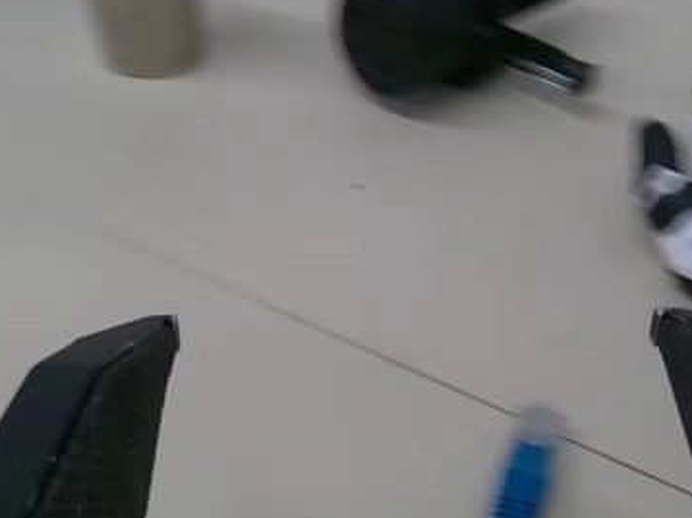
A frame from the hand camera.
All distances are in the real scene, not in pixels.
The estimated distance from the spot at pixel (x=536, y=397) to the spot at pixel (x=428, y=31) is 162 mm.
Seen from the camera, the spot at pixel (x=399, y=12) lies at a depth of 306 mm.
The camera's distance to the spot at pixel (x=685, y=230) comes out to 245 mm.
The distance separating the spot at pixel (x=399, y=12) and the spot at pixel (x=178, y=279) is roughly 141 mm.
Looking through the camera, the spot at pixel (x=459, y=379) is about 220 mm away.
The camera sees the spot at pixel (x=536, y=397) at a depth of 215 mm.
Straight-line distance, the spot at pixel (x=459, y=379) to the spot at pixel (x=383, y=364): 22 mm.
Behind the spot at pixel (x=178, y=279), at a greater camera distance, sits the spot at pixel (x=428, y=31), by 57 mm.
